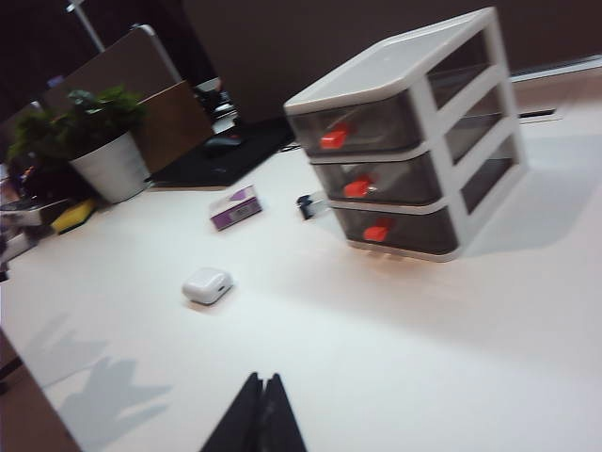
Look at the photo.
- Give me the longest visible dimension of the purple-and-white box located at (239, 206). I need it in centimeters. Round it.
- 7 centimetres
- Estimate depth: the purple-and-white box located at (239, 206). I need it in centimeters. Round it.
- 63 centimetres
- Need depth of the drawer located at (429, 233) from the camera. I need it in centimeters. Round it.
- 36 centimetres
